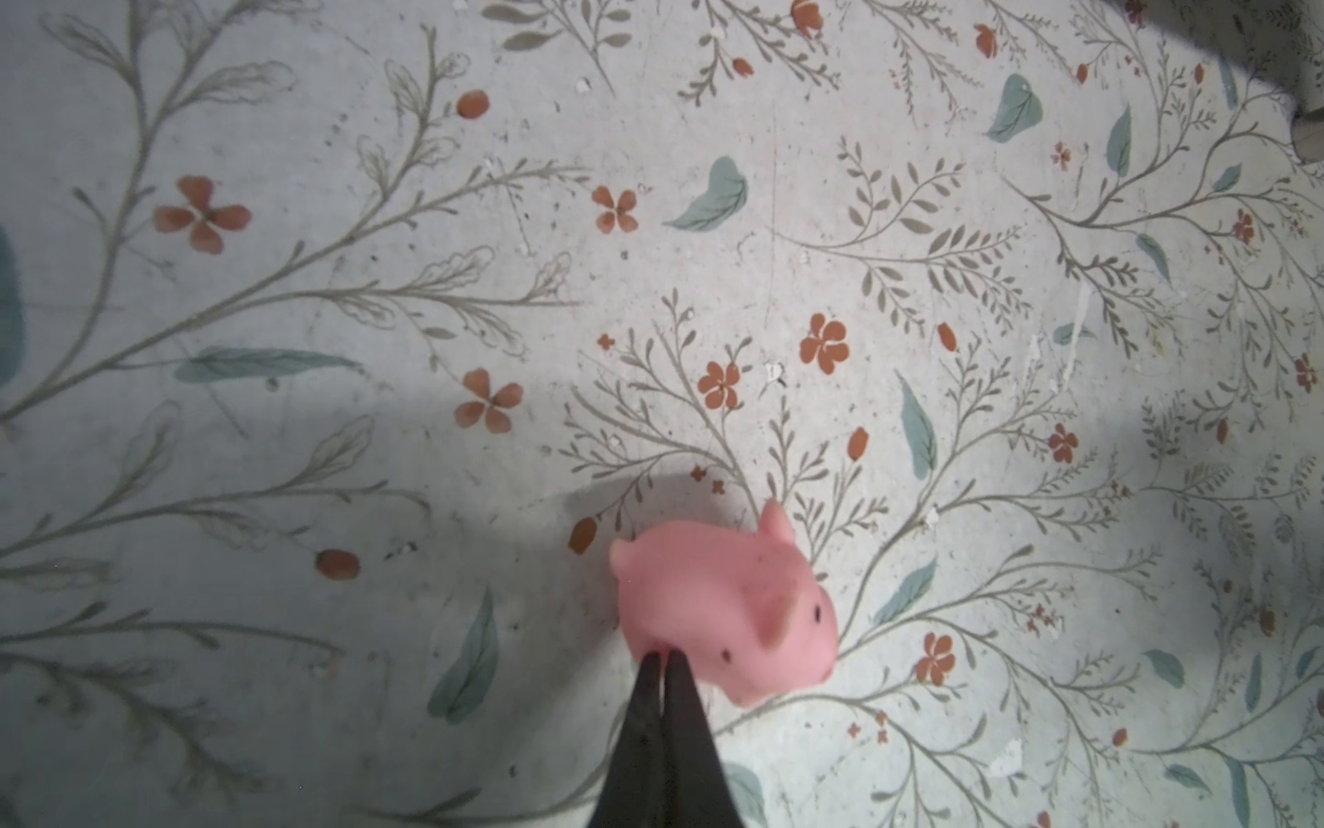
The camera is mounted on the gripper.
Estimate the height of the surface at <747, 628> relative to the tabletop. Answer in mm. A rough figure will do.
Its height is 31 millimetres.
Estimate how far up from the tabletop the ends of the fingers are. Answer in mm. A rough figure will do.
The tips are 19 millimetres up.
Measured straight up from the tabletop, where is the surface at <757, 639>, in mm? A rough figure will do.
Its height is 32 millimetres.
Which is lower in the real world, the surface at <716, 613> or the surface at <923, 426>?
The surface at <923, 426> is lower.
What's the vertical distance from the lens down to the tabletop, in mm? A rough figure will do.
The camera is at 112 millimetres.
